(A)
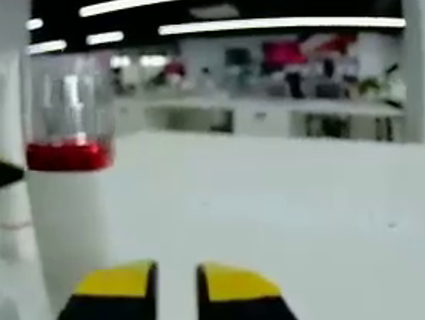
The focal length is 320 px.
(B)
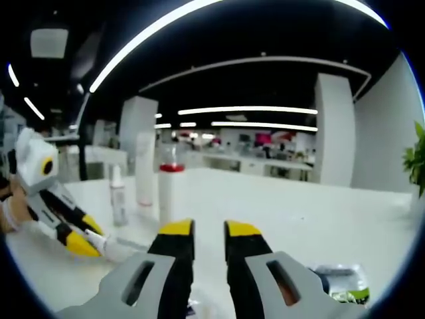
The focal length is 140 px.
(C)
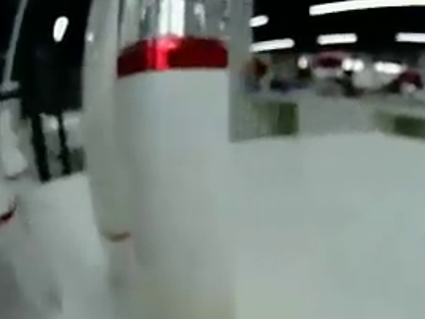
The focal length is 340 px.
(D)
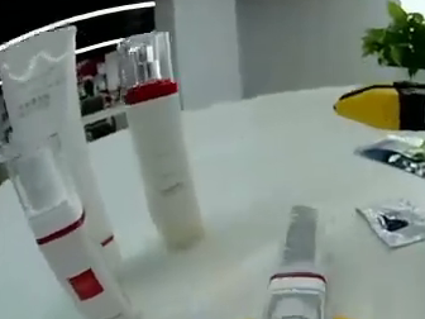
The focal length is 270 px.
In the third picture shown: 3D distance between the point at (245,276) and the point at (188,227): 109 mm
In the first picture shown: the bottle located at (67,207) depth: 140 mm
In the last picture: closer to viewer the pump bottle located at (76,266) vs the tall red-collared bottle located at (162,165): the pump bottle
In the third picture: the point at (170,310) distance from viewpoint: 135 mm
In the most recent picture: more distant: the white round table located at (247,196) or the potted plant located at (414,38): the potted plant
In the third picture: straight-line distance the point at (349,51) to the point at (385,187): 4652 mm
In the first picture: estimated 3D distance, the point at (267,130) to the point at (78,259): 2178 mm
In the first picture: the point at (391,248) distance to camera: 281 mm
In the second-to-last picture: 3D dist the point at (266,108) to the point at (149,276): 3687 mm
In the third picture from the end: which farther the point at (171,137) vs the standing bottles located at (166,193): the point at (171,137)
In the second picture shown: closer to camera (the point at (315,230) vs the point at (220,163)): the point at (315,230)
